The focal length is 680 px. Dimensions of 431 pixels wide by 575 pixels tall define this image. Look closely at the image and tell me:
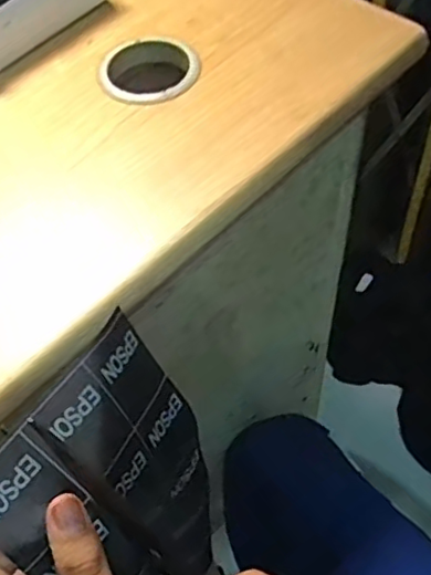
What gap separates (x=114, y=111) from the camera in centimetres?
46.4

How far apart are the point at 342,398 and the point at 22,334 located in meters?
0.842

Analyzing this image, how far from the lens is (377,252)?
1228 mm

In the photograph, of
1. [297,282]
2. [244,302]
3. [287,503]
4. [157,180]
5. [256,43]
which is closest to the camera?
[157,180]

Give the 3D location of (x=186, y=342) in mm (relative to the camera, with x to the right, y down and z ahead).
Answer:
(-22, 42, 504)

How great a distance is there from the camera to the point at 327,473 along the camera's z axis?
2.318 ft

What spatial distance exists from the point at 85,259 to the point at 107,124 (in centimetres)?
10.6

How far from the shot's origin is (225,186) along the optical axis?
0.414 m

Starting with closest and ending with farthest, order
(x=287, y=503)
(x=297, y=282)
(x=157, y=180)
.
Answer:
(x=157, y=180) → (x=297, y=282) → (x=287, y=503)

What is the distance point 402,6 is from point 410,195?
0.993ft

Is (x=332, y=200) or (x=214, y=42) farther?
(x=332, y=200)

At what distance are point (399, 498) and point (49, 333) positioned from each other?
838 millimetres

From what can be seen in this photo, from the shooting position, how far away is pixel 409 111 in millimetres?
1040

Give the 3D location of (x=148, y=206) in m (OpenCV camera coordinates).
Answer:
(-0.040, -0.047, 0.420)

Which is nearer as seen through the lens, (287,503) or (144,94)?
(144,94)

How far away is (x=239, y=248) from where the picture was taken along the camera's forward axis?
0.491m

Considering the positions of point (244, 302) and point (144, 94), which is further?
point (244, 302)

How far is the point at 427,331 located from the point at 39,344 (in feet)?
2.975

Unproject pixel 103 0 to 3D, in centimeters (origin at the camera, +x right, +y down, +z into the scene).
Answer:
(-8.0, -20.0, 52.0)

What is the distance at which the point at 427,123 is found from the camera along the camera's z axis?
1046 mm

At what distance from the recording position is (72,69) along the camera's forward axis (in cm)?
49.0

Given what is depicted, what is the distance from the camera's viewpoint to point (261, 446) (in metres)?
0.736

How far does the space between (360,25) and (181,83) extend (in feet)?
0.436
